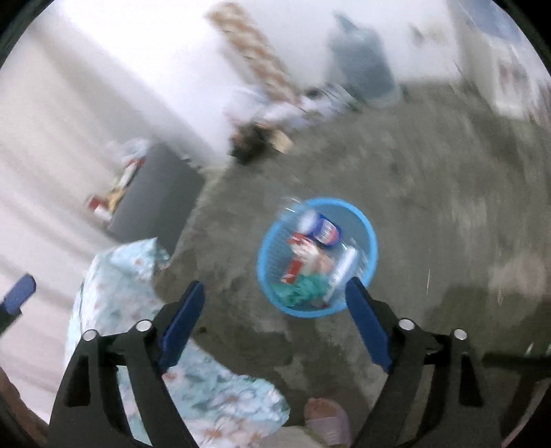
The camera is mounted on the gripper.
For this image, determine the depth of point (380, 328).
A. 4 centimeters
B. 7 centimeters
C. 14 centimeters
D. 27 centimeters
B
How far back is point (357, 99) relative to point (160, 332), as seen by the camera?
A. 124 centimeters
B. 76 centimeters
B
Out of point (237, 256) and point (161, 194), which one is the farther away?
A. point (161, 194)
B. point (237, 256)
A
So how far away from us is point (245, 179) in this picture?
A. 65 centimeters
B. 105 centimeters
B
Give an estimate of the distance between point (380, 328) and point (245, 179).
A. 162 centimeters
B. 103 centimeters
B
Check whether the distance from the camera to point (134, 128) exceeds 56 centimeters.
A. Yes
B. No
A
